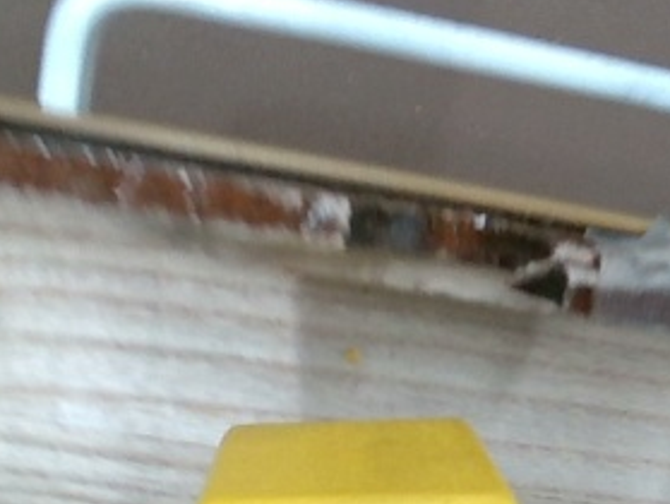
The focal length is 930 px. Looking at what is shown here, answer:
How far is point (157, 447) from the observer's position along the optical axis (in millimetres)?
222

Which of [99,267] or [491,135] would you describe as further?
[491,135]

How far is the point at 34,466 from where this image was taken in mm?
223

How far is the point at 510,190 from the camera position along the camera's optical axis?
1.118ft

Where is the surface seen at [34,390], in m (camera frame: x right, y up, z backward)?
(-0.069, -0.032, -0.219)

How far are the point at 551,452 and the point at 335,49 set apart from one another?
6.64 inches

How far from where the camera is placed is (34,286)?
21.5 cm

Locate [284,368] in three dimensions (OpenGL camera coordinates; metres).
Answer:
(-0.012, -0.028, -0.219)

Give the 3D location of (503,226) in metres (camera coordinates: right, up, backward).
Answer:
(0.031, 0.004, -0.168)

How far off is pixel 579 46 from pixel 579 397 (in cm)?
15.7

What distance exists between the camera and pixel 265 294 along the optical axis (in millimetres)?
216

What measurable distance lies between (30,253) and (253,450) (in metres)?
0.08

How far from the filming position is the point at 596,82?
196mm

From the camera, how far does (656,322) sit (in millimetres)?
155

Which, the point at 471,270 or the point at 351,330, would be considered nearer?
the point at 471,270

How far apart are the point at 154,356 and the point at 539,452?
0.10 metres

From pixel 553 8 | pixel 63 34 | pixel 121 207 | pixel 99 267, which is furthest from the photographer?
pixel 553 8

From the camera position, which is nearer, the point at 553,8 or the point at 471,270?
the point at 471,270

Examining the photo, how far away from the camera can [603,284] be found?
15.5cm

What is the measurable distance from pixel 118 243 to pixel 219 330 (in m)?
0.03

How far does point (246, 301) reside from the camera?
8.50 inches

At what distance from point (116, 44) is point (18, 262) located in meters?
0.14

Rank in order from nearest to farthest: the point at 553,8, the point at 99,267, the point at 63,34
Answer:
1. the point at 63,34
2. the point at 99,267
3. the point at 553,8
